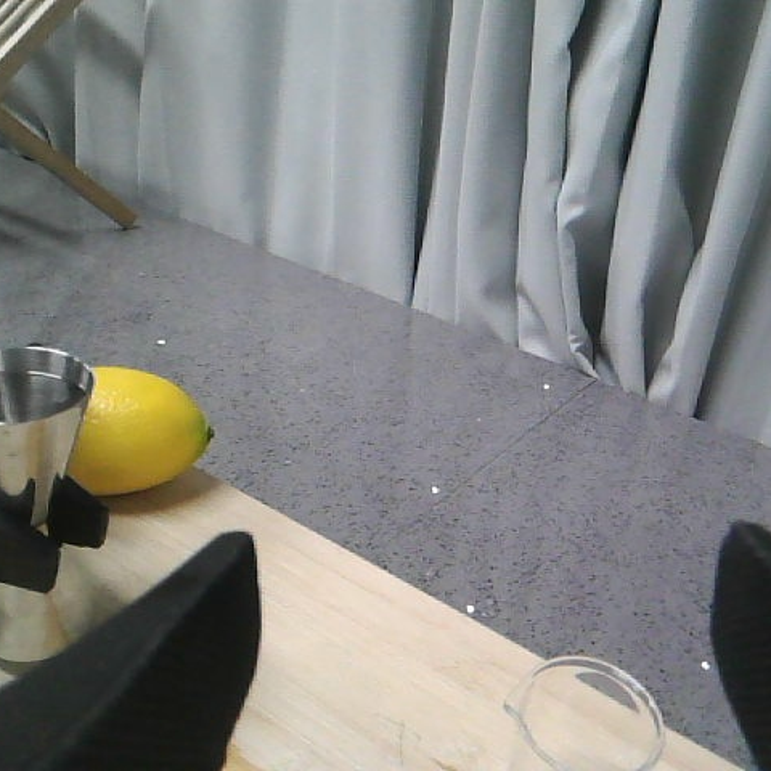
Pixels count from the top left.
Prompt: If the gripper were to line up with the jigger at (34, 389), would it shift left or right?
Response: left

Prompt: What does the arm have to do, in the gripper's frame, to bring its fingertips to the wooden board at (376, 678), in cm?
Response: 4.9 left, then 16.7 down, then 16.7 forward

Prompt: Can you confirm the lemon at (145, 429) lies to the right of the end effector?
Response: No

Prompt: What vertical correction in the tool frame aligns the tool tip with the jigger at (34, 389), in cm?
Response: 3.8 down

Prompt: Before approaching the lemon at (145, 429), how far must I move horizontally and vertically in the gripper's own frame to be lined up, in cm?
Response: 16.9 left, then 9.2 down

